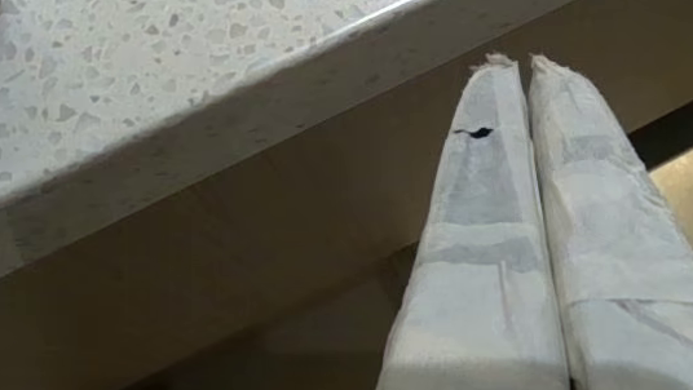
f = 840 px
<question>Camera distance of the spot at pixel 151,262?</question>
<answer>Maybe 270 millimeters.</answer>
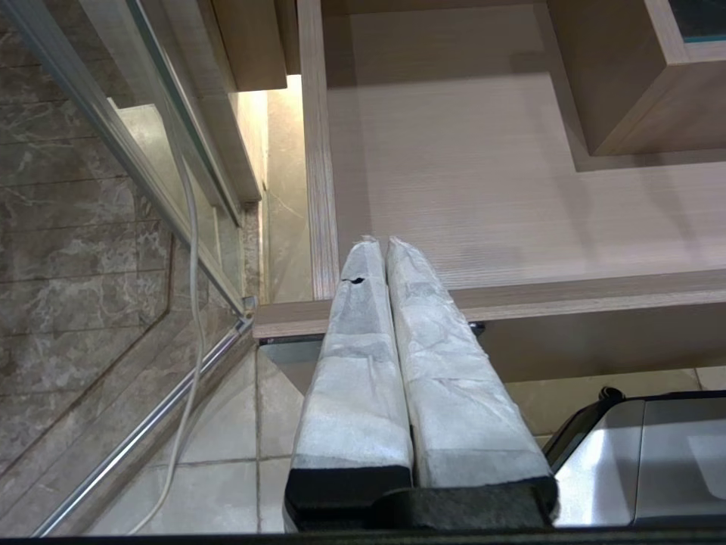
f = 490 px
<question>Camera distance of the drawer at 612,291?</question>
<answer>Maybe 213 millimeters.</answer>
